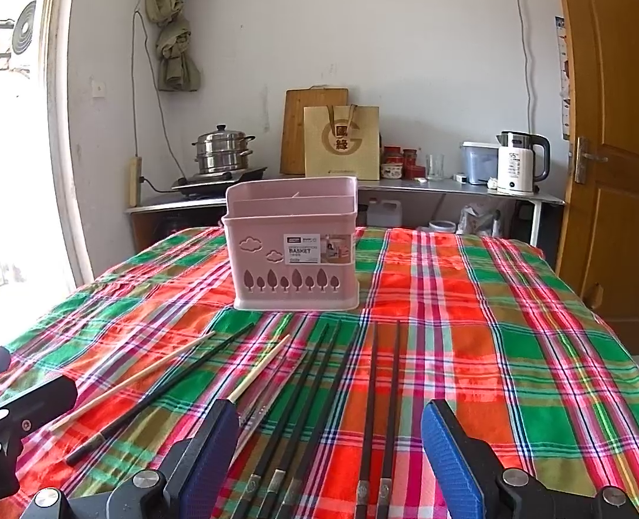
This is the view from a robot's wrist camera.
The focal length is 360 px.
[request] Guess how far the spot at pixel 41,223 is from the lens. (Unit: centimeters) No need to be exact. Reply in plain English.
[reply] Along the camera's viewing axis, the spot at pixel 41,223 is 124 centimetres out.
[request] Can you tell how far the spot at pixel 175,265 is from the camera in centimeters? No need to be exact. Reply in plain English.
[reply] The spot at pixel 175,265 is at a depth of 57 centimetres.
[request] How far is the spot at pixel 391,16 from where the picture was taken in centimeters? No need to be exact. Reply in plain English.
[reply] The spot at pixel 391,16 appears at a camera distance of 145 centimetres.
[request] How far away from the viewer does the spot at pixel 418,275 sit in centimeters? No need to be exact. Reply in plain English.
[reply] From where the picture was taken, the spot at pixel 418,275 is about 48 centimetres away.
